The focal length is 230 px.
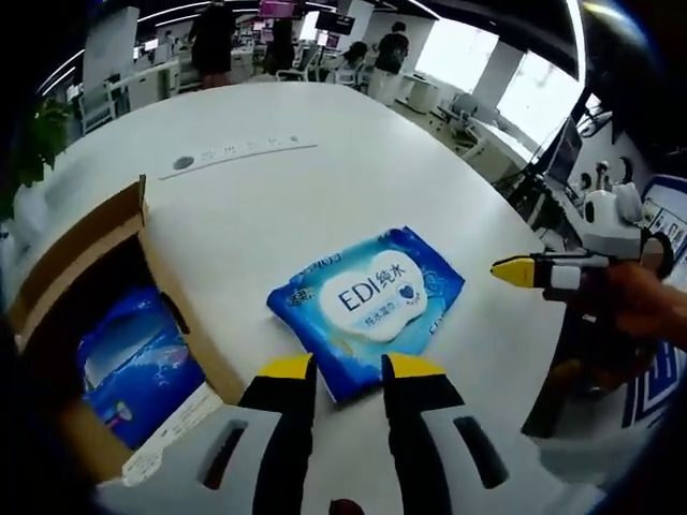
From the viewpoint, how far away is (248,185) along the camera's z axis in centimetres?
28.3

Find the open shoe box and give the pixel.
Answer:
[81,290]

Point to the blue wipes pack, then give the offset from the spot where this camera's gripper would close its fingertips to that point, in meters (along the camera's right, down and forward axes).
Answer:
(368, 306), offset (0.017, -0.009, 0.062)

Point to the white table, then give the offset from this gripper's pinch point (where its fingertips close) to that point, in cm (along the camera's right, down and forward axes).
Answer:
[268, 193], offset (-10.9, -13.4, 15.7)

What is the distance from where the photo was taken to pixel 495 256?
0.338 meters

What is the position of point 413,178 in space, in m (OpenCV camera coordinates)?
(0.118, -0.148, 0.407)

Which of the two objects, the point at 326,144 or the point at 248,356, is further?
the point at 326,144

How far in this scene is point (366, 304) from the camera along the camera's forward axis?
0.187 metres

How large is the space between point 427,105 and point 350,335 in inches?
191.28

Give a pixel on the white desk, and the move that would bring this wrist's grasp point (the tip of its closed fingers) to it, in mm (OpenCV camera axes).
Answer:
(322,140), offset (-56, -282, 285)

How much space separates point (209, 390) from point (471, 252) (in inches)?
14.31

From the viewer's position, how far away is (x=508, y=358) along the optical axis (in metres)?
0.224

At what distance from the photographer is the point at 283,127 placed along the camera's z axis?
413 mm

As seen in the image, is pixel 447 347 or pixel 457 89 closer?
pixel 447 347

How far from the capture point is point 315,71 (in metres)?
2.151

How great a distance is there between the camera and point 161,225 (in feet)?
0.674

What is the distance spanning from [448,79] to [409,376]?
5.497 metres

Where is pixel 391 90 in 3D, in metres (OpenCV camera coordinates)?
(0.667, -2.808, 3.068)

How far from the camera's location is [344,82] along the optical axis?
240.1 cm

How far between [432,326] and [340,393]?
0.340 feet

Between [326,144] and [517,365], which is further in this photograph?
[326,144]
